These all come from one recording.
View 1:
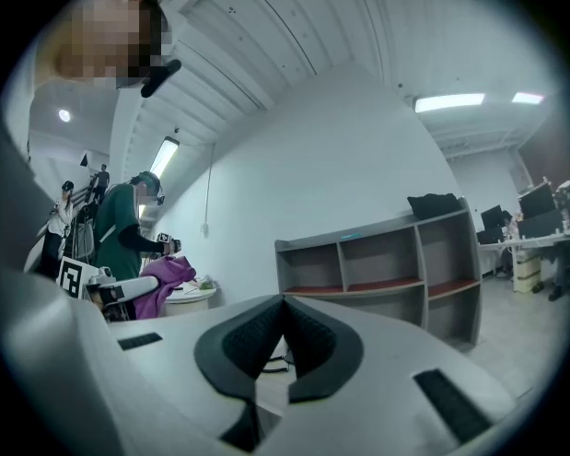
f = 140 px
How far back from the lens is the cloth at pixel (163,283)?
0.179 meters.
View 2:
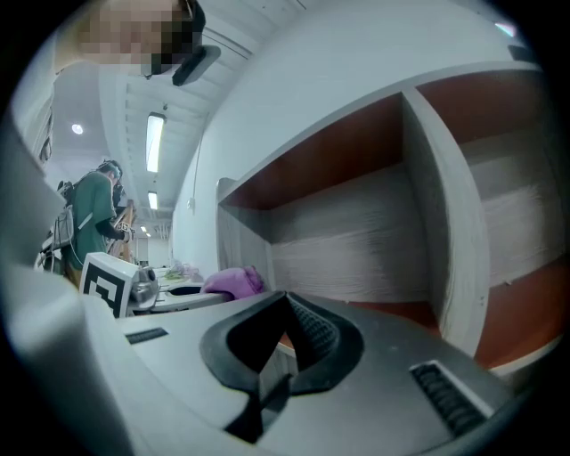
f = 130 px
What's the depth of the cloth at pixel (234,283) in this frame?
0.175 meters.
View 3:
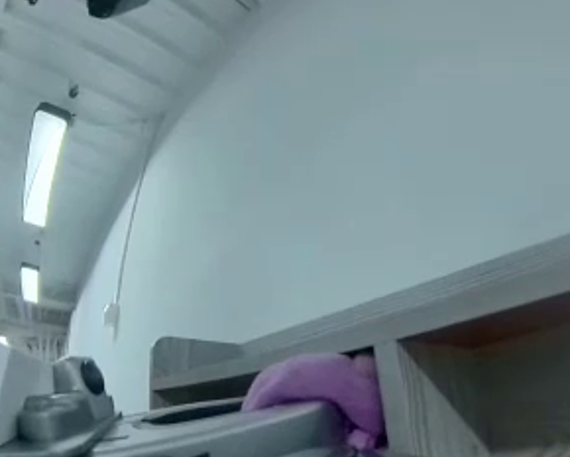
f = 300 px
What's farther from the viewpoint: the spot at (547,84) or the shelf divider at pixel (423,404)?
The spot at (547,84).
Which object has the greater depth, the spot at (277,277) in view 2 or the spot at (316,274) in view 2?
The spot at (277,277) in view 2.
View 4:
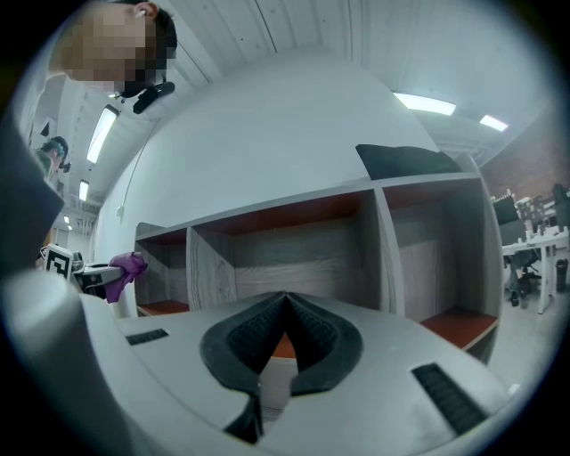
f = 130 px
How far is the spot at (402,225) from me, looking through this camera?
0.230 meters.
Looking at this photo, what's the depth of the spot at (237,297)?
0.303 meters.
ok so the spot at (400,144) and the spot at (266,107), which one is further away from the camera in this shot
The spot at (266,107).
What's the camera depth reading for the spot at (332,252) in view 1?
0.685 meters.
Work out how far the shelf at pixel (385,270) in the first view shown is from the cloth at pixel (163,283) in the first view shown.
0.756 meters.
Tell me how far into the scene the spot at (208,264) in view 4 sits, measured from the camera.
0.238 meters.
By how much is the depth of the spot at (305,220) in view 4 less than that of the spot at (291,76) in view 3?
0.372 meters.
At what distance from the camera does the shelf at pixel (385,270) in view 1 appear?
0.538 meters.
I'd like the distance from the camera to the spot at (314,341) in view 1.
0.064 meters.
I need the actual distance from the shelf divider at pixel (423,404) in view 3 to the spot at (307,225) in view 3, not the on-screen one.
0.312 meters.
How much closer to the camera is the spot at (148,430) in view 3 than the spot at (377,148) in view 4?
0.112 meters.
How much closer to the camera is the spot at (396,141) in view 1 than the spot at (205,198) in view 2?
0.237 meters.
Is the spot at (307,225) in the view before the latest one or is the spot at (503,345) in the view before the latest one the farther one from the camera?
The spot at (307,225) in the view before the latest one.
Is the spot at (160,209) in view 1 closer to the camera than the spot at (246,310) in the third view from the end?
No.
